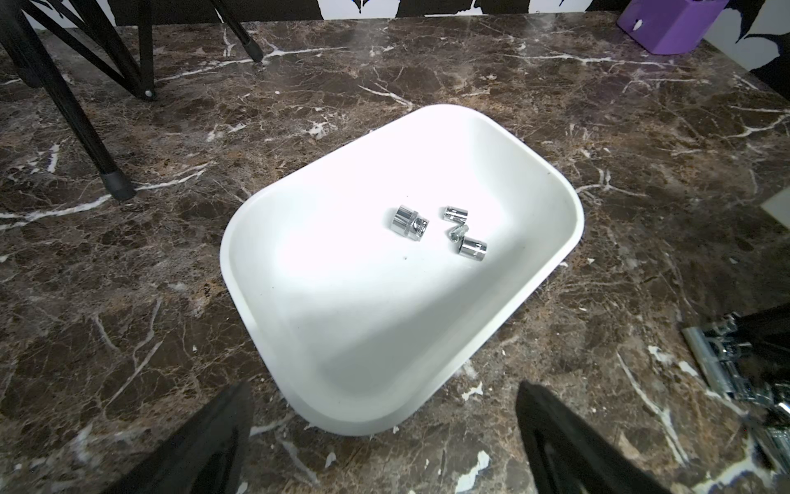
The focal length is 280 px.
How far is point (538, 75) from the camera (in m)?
0.408
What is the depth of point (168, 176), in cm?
27.7
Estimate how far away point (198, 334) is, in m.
0.208
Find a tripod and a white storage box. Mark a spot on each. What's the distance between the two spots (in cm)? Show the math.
Tripod: at (107, 171), depth ≈ 24.1 cm
White storage box: at (342, 307), depth ≈ 22.1 cm
Offset across the image ≈ 23.4 cm
Depth offset = 24.1 − 22.1 = 2.0 cm
Distance = √(offset across the image² + depth offset²) = √(23.4² + 2.0²) = 23.5 cm
